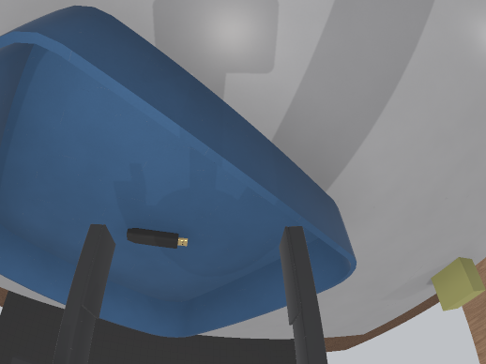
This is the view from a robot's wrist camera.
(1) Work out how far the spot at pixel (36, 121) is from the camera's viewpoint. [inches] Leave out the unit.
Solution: 4.7
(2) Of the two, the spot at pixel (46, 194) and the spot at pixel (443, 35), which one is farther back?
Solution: spot at pixel (46, 194)
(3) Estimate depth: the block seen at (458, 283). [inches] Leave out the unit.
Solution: 10.9
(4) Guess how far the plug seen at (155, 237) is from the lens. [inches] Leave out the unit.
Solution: 7.3
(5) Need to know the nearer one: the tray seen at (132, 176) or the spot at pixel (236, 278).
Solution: tray seen at (132, 176)
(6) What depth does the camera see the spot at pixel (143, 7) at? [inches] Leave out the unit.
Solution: 3.7
